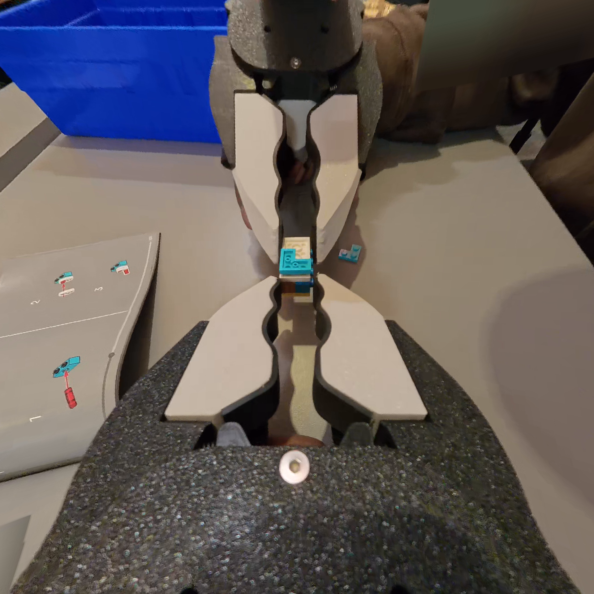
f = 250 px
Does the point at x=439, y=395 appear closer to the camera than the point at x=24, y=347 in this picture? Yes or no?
Yes
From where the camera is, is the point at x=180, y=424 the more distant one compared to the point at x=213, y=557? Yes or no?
Yes
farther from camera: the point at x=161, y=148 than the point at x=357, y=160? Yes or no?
Yes
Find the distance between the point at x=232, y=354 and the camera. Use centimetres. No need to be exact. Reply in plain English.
The z-distance from the camera to the point at x=232, y=354 is 8 cm.
